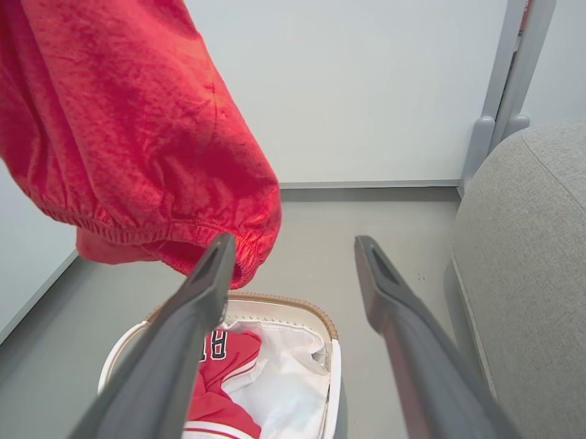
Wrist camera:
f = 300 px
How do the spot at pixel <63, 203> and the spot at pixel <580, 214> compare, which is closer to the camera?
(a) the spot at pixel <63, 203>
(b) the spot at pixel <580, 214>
(a) the spot at pixel <63, 203>
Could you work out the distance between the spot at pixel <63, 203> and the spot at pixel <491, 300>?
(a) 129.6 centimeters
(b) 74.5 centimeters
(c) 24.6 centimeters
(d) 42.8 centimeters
(d) 42.8 centimeters
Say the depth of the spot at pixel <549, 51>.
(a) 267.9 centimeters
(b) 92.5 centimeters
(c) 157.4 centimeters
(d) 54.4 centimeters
(d) 54.4 centimeters
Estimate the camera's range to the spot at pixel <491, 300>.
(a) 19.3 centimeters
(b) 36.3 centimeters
(b) 36.3 centimeters
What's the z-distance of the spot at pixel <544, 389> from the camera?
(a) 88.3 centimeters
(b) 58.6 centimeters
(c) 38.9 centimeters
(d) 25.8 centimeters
(d) 25.8 centimeters
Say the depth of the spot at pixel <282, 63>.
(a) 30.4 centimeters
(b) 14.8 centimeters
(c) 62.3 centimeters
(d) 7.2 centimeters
(c) 62.3 centimeters
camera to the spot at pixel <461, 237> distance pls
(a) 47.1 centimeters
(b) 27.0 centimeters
(a) 47.1 centimeters
